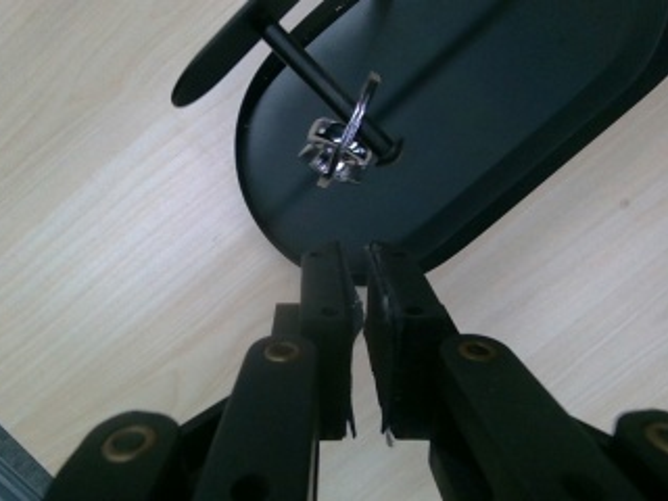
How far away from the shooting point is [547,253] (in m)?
0.298

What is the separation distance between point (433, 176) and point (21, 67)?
0.838 feet

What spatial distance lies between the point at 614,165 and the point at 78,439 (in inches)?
15.41

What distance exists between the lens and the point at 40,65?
258mm

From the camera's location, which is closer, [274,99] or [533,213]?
[274,99]

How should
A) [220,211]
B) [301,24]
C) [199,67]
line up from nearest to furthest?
1. [199,67]
2. [301,24]
3. [220,211]

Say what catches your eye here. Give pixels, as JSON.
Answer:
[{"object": "small metal key ring", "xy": [341, 147]}]

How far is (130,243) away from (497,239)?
0.232 metres

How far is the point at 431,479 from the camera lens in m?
0.314

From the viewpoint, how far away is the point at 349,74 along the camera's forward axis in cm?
27.2

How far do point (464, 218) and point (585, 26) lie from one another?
0.135 meters

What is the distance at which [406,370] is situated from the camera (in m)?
0.080

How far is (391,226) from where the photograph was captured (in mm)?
288

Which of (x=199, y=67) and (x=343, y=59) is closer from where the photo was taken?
(x=199, y=67)

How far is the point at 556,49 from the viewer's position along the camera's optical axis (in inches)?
11.02

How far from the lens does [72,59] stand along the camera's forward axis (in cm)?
25.9

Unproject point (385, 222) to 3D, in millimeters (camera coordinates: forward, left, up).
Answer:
(288, -32, 18)

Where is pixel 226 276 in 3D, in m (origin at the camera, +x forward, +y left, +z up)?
(0.284, 0.068, -0.017)
